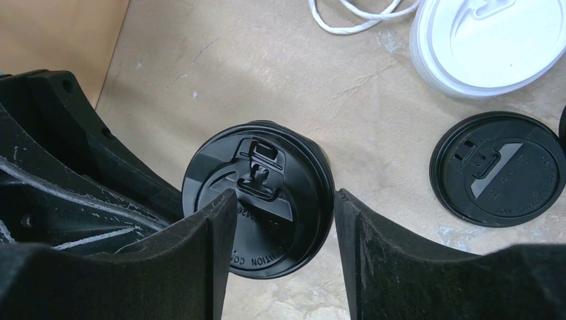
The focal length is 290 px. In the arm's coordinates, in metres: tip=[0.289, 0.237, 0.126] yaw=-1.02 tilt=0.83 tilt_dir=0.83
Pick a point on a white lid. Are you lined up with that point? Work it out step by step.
White lid: pixel (488, 43)
Going straight down, the gripper lands at: (285, 194)
Gap right in the image ≈ 0.109 m
Gap up in the image ≈ 0.088 m
Image right, in the arm's axes = (cos(yaw), sin(yaw)) = (cos(-1.02), sin(-1.02)) = (0.523, -0.852)
Image up, in the arm's axes = (-sin(yaw), cos(yaw)) = (0.852, 0.523)
Move = gap right × image right + gap up × image up = 0.109 × (0.523, -0.852) + 0.088 × (0.852, 0.523) = (0.132, -0.047) m
New position = tip + move = (0.289, 0.237) + (0.132, -0.047) = (0.421, 0.190) m
Distance to move = √(0.132² + (-0.047)²) = 0.140 m
Lined up (within 0.02 m)? 0.140 ≥ 0.02, so no
